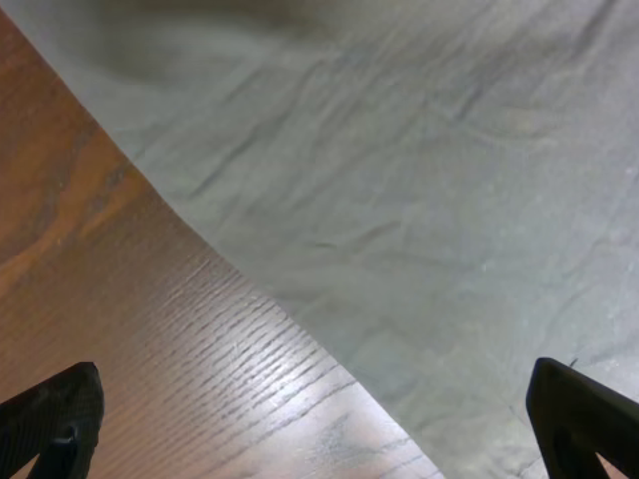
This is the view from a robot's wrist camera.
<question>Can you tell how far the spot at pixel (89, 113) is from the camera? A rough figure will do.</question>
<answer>21 cm</answer>
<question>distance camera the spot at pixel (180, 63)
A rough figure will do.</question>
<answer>19 cm</answer>
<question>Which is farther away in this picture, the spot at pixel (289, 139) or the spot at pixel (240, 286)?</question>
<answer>the spot at pixel (240, 286)</answer>
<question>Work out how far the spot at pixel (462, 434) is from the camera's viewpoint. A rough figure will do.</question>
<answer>27 cm</answer>
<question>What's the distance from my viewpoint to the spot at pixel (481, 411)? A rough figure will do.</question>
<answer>27 cm</answer>
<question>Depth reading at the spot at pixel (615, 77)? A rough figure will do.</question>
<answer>21 cm</answer>
